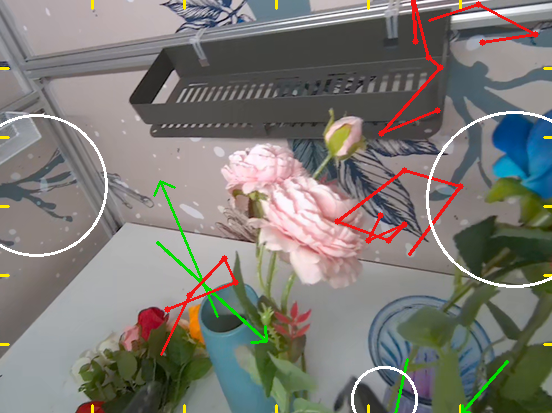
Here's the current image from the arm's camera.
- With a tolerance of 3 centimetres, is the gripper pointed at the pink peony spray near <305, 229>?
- Nope.
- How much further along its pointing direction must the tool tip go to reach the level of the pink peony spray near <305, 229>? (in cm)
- About 12.2 centimetres.
